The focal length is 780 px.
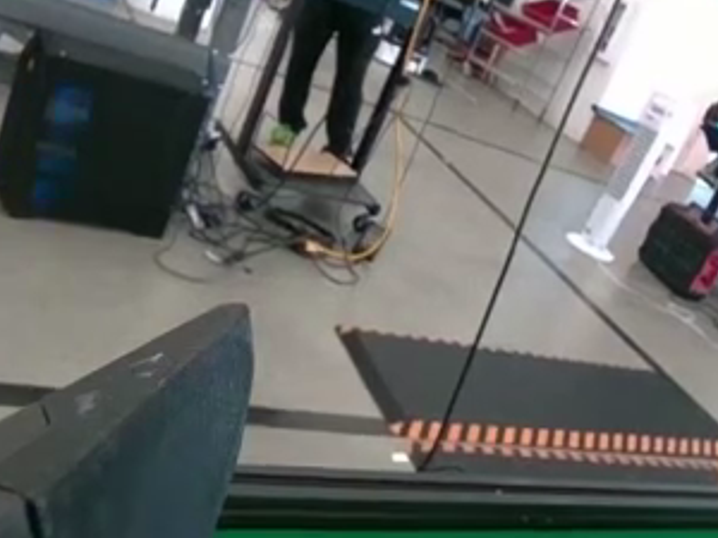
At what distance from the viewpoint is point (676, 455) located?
2.382 m

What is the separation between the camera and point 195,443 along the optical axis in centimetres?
9.0

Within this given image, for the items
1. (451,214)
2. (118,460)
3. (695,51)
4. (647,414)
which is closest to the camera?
(118,460)

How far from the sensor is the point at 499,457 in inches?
79.73

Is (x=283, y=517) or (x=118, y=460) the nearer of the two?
(x=118, y=460)

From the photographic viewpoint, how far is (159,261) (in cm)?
228.2

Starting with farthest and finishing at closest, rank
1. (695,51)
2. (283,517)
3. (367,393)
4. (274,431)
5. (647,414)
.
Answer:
1. (695,51)
2. (647,414)
3. (367,393)
4. (274,431)
5. (283,517)

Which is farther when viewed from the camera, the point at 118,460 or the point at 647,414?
the point at 647,414

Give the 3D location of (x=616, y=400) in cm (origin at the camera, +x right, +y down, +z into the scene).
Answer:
(86.6, 44.1, 257.0)

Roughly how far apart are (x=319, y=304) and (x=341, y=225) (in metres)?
0.624

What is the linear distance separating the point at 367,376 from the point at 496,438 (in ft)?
1.271

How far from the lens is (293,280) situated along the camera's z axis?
2.485 metres

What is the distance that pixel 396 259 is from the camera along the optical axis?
9.714ft

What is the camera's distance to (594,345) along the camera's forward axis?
2.938 m

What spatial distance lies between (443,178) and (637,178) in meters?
1.025

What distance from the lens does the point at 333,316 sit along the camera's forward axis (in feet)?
7.803

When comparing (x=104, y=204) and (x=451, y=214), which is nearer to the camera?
(x=104, y=204)

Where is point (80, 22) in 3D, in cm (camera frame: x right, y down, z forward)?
(-77.0, -68.7, 217.8)

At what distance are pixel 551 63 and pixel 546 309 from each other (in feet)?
7.561

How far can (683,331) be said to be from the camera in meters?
3.491

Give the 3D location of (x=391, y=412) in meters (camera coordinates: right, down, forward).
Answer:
(0.089, 0.369, 2.041)

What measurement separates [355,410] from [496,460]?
38.7 centimetres
